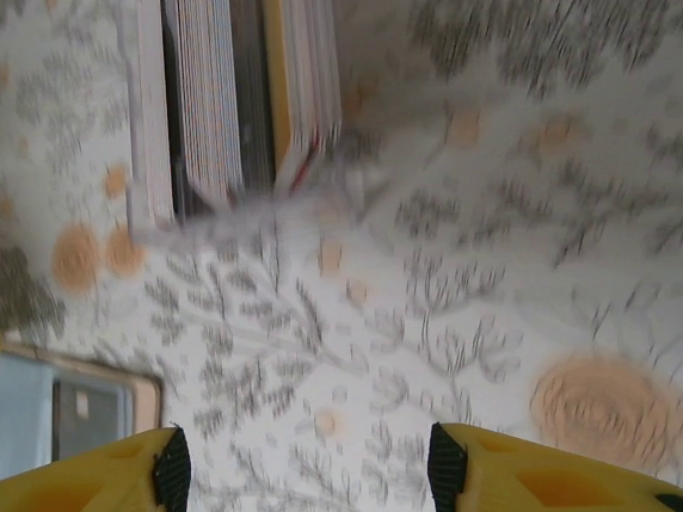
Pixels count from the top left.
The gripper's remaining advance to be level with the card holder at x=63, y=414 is 12.6 centimetres.
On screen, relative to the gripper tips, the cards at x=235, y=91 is higher.
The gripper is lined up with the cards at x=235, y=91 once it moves 2.1 centimetres to the left and 6.1 centimetres up.
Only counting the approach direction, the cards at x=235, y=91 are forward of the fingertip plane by 7.5 centimetres.
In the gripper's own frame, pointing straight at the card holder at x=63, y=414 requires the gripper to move down.
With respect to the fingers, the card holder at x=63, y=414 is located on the left.
